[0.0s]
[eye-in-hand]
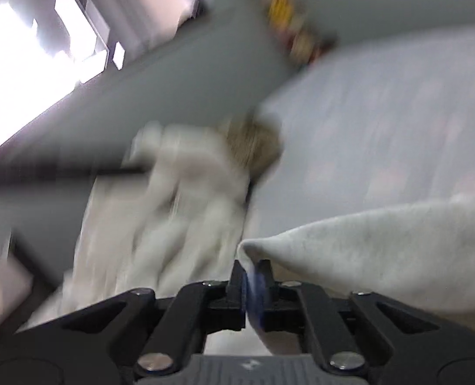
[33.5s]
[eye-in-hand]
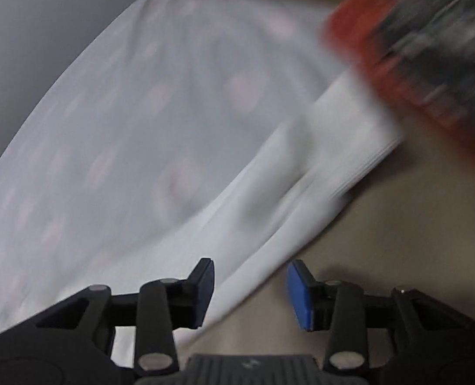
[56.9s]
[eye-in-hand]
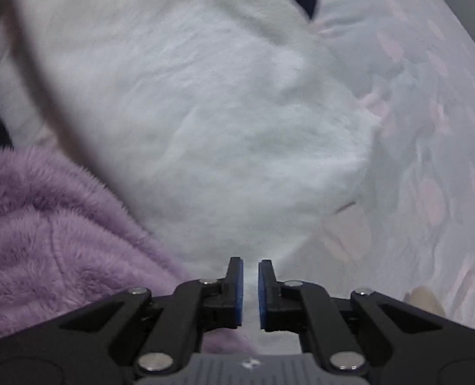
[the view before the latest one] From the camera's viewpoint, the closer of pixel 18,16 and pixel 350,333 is pixel 350,333.
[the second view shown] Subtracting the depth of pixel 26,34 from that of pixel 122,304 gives -1.16m.
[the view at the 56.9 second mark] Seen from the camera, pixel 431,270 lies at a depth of 0.38m.
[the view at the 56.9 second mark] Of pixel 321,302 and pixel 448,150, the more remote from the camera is pixel 448,150.
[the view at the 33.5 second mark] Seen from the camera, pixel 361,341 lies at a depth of 0.06m.
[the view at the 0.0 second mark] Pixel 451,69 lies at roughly 0.65m from the camera.
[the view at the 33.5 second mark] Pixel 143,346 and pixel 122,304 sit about 0.03m from each other.
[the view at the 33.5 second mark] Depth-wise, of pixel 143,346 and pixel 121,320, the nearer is pixel 143,346.
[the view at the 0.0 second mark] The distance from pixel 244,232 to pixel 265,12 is 1.89m.
